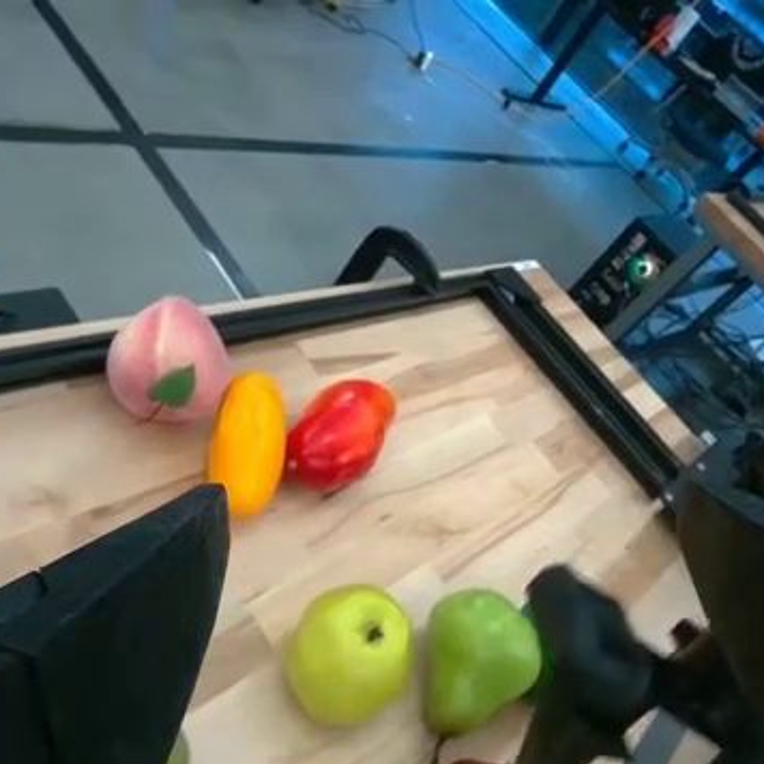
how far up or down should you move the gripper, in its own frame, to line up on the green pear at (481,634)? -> down 9.1 inches
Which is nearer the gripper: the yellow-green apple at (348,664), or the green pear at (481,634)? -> the yellow-green apple
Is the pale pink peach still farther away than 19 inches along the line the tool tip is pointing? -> no
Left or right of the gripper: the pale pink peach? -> left
